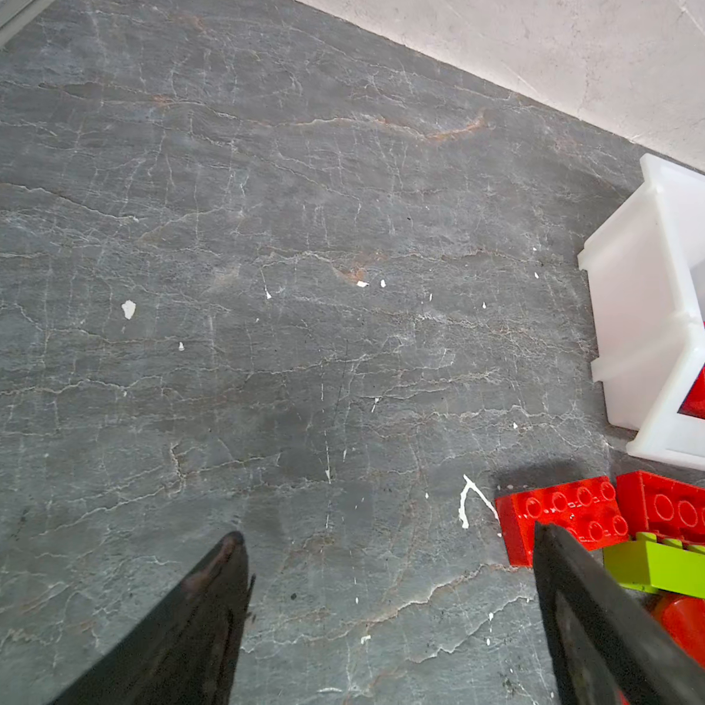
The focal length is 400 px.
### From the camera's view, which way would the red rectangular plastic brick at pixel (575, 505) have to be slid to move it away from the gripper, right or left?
right

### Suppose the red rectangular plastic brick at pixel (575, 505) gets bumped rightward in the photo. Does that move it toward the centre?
no

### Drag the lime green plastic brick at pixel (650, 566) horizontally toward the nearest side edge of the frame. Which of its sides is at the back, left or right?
left

